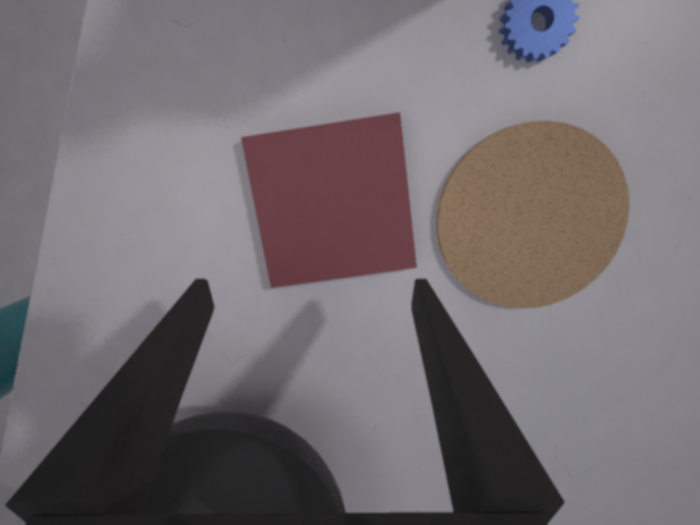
Let me know the depth of the gear at (x=553, y=14). Answer in centimeters. Use a full sentence. Answer: The gear at (x=553, y=14) appears at a camera distance of 15.3cm.
Looking at this photo, what's the depth of the spot at pixel (x=667, y=282)? Answer in centimeters. Use a full sentence. Answer: Relative to the camera, the spot at pixel (x=667, y=282) sits at a depth of 19.1cm.
Where along the depth axis is the coaster at (x=532, y=214), counting from the camera? Answer in centimeters. Use a full sentence. Answer: The camera sees the coaster at (x=532, y=214) at a depth of 17.8cm.
